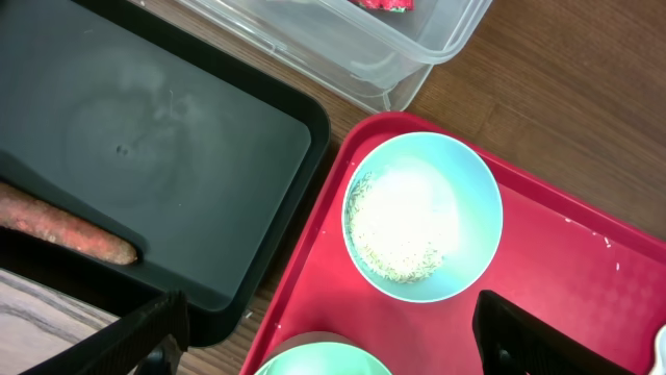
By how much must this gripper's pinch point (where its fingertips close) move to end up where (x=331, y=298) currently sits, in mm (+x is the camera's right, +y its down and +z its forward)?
(-1, 55, 178)

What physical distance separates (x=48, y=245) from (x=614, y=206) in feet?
1.556

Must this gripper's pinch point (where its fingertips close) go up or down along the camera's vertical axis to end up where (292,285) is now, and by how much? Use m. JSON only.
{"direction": "down", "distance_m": 0.043}

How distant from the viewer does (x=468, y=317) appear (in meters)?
0.290

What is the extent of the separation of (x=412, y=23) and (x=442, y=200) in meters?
0.149

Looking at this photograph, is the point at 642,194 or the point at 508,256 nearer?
the point at 508,256

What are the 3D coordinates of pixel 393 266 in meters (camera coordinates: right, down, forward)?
(0.048, 0.061, 0.268)

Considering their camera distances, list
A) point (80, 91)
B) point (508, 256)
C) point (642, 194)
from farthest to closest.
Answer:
1. point (642, 194)
2. point (508, 256)
3. point (80, 91)

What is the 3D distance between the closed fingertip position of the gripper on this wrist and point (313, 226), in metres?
0.166

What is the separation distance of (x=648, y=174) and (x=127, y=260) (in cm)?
46.2

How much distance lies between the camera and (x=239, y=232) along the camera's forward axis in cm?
26.3

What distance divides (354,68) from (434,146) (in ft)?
0.295

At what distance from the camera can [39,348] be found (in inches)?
9.67

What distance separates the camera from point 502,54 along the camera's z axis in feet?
0.982

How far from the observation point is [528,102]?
302 mm

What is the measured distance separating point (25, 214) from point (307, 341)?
20.6 centimetres

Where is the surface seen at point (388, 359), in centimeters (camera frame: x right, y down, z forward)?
(4.6, 14.3, 28.0)

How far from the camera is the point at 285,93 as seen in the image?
237 millimetres

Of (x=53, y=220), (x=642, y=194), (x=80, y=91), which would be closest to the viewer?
(x=53, y=220)

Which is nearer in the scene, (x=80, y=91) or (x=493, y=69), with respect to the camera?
(x=80, y=91)

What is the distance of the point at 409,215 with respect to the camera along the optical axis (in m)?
0.277

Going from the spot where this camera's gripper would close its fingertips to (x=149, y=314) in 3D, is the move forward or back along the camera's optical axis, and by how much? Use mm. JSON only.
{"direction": "back", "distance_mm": 18}

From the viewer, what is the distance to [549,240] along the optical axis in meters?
0.301

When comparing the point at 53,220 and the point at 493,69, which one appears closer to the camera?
the point at 53,220

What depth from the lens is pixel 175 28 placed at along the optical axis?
22.0 centimetres

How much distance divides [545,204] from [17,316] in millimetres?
430

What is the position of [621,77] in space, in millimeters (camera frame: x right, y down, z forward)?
(274, -106, 318)
